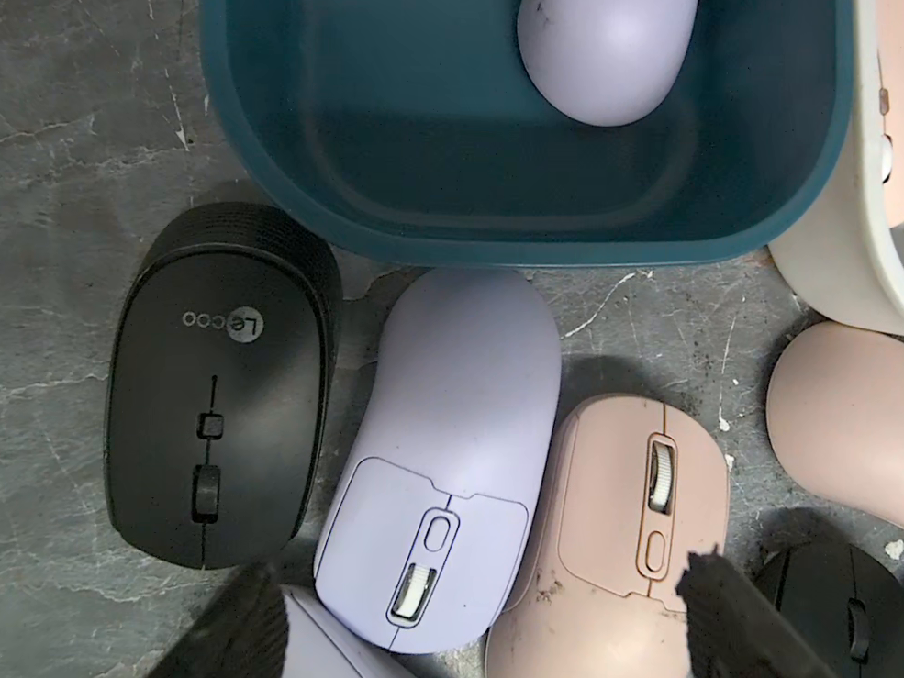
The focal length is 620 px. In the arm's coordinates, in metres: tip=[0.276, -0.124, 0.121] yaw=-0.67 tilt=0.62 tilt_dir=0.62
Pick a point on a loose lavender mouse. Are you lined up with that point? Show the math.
Loose lavender mouse: at (445, 458)
Going straight down, the gripper lands at: (434, 489)
Offset right in the picture ~ 0.003 m
Offset up in the picture ~ 0.007 m
Picture right, in the arm's axes = (cos(yaw), sin(yaw)) = (cos(-0.67), sin(-0.67)) = (0.784, -0.621)
Picture up, in the arm's axes = (-sin(yaw), cos(yaw)) = (0.621, 0.784)
Move = offset right * picture right + offset up * picture up = 0.003 * (0.784, -0.621) + 0.007 * (0.621, 0.784) = (0.007, 0.004) m
New position = tip + move = (0.276, -0.124) + (0.007, 0.004) = (0.283, -0.120) m
Distance to move = sqrt(0.007**2 + 0.004**2) = 0.008 m
Lined up (within 0.02 m)? 0.008 < 0.02, so yes
